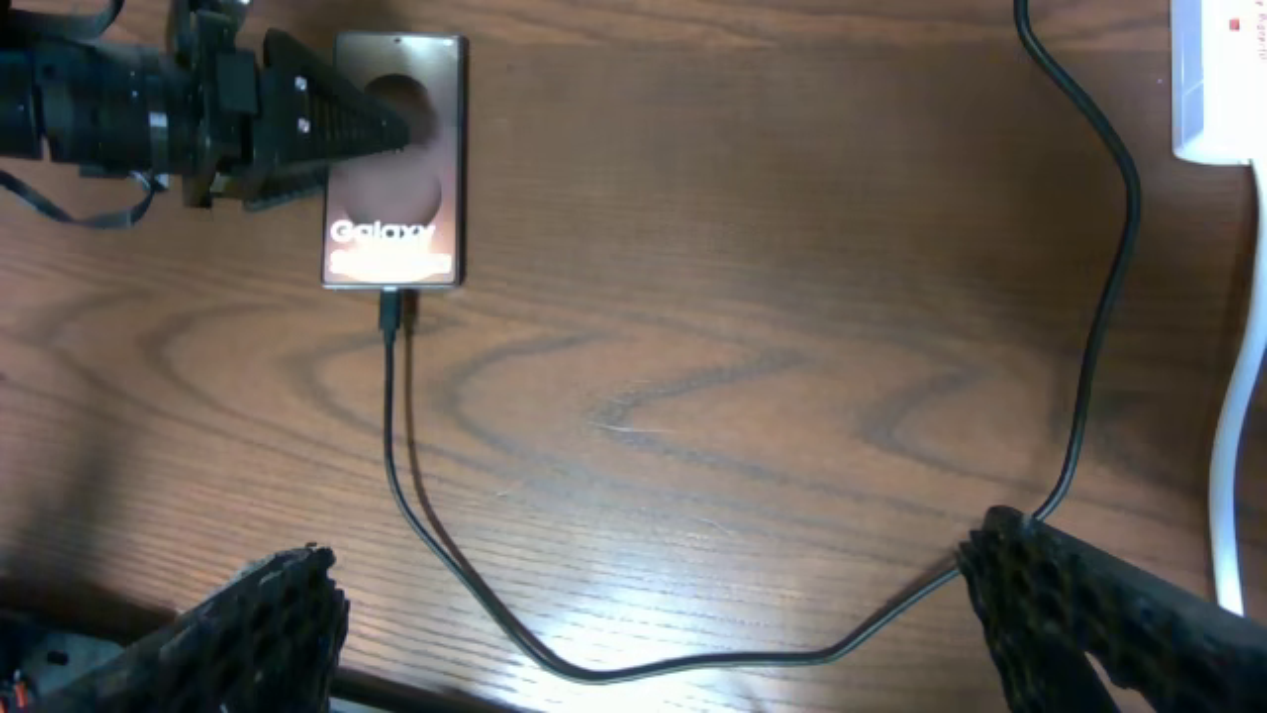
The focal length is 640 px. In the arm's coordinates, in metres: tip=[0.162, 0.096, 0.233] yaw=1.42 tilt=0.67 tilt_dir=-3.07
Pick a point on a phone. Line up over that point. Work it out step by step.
Phone: at (392, 238)
Going straight down, the gripper lands at: (710, 524)
Error right in the picture ≈ -0.184 m
Error up in the picture ≈ 0.162 m
Picture right, in the arm's axes = (cos(yaw), sin(yaw)) = (cos(1.42), sin(1.42)) = (0.150, 0.989)
Picture up, in the arm's axes = (-sin(yaw), cos(yaw)) = (-0.989, 0.150)
Move = error right × picture right + error up × picture up = -0.184 × (0.150, 0.989) + 0.162 × (-0.989, 0.150) = (-0.188, -0.158) m
Goal = tip + move = (0.162, 0.096) + (-0.188, -0.158) = (-0.026, -0.062) m
Length of the move = √((-0.188)² + (-0.158)²) = 0.246 m
Lined up before the move (within 0.02 m)? 0.246 ≥ 0.02, so no
